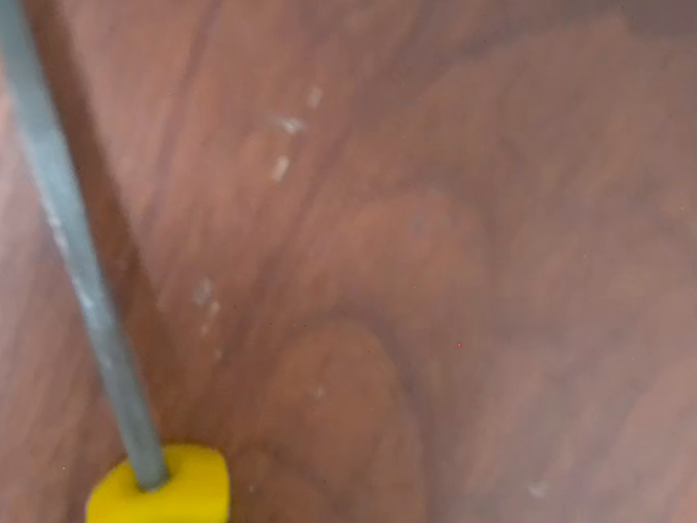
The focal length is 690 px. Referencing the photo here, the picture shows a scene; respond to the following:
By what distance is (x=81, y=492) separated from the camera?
8.4 centimetres

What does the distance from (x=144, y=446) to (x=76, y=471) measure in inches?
0.42

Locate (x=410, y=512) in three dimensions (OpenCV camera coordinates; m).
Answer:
(0.007, 0.031, 0.097)

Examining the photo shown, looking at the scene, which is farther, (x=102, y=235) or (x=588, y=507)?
(x=588, y=507)

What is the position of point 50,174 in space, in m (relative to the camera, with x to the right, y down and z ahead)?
(-0.033, -0.009, 0.071)

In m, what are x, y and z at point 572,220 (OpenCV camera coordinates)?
(0.025, -0.005, 0.089)

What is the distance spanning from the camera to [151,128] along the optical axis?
0.073 m

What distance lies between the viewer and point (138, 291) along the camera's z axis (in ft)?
0.255

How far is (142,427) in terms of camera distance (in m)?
0.080

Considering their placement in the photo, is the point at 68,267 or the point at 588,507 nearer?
the point at 68,267

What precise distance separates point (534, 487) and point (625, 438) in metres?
0.013

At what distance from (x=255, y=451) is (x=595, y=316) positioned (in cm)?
4.5

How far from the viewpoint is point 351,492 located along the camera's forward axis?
0.094 metres

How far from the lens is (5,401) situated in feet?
0.255

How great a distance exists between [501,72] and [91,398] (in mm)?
59

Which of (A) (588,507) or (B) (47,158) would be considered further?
(A) (588,507)

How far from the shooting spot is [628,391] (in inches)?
3.90

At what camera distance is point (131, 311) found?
78 mm

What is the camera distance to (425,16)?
77mm
